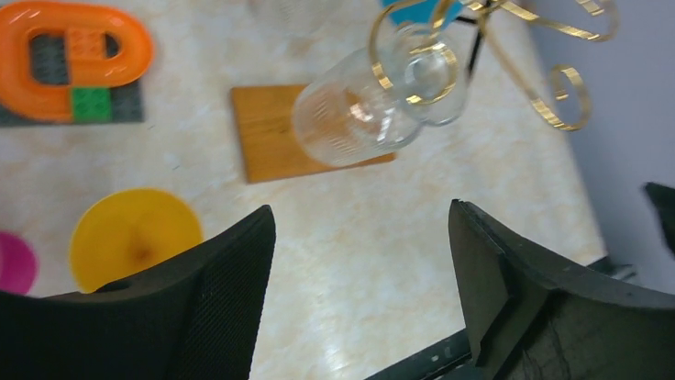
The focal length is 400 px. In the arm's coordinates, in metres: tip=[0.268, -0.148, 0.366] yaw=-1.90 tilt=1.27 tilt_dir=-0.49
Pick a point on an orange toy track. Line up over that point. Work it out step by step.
Orange toy track: at (24, 19)
Where the gripper would land: (219, 273)
Gap right in the picture ≈ -0.223 m
Gap up in the picture ≈ 0.231 m
Picture right, in the arm's axes = (cos(yaw), sin(yaw)) = (cos(-1.90), sin(-1.90)) = (-0.323, -0.946)
Picture up, in the arm's axes = (-sin(yaw), cos(yaw)) = (0.946, -0.323)
Move = gap right × picture right + gap up × picture up = -0.223 × (-0.323, -0.946) + 0.231 × (0.946, -0.323) = (0.291, 0.136) m
Target = tip + move = (0.268, -0.148) + (0.291, 0.136) = (0.559, -0.012) m
Distance to move = √(0.291² + 0.136²) = 0.321 m
Lined up already (within 0.02 m)? 0.321 ≥ 0.02, so no
